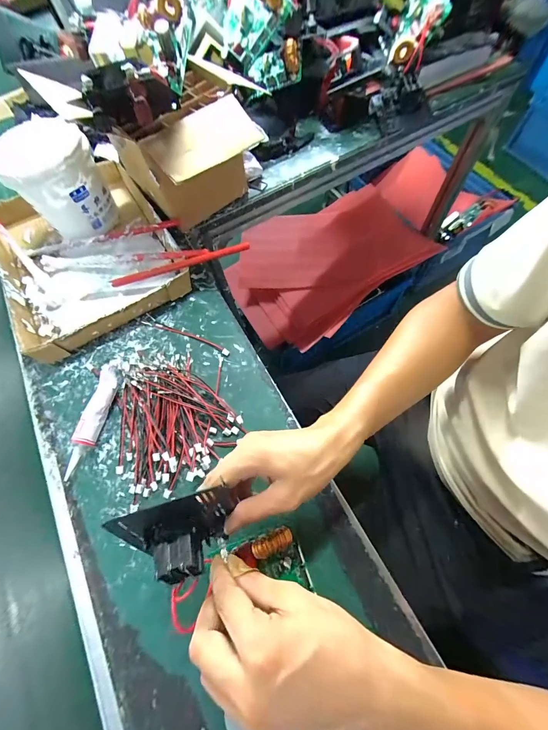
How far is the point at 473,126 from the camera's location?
2.038ft

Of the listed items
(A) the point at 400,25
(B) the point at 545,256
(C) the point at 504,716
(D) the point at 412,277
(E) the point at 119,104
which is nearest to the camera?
(C) the point at 504,716

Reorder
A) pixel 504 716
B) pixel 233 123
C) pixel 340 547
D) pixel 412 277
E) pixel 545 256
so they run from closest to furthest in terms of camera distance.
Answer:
pixel 504 716
pixel 545 256
pixel 340 547
pixel 233 123
pixel 412 277

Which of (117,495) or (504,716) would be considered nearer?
(504,716)

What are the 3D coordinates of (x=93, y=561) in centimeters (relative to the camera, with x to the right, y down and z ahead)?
(-19.1, 20.7, 32.2)

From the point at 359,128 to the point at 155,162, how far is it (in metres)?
0.392

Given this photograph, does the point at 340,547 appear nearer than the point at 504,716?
No

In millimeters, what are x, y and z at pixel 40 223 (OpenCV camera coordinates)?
(-402, -244, 516)

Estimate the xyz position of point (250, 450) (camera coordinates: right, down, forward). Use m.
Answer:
(-0.020, 0.071, 0.254)

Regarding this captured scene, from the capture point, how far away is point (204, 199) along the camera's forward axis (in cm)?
51.8

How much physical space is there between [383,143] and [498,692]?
71.2 cm

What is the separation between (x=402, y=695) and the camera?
0.621 ft

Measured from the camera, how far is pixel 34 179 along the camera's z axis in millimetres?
399

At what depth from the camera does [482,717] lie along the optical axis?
0.642ft

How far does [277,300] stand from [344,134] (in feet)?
1.647

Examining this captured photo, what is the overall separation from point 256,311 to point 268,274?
12.5 cm

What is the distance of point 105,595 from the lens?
0.312 metres

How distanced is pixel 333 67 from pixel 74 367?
0.656 metres

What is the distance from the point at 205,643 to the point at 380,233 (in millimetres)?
1017

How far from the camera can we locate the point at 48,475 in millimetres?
364

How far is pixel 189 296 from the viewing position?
0.444m

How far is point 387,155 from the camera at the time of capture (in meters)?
0.586

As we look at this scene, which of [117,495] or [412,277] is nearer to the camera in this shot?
[117,495]
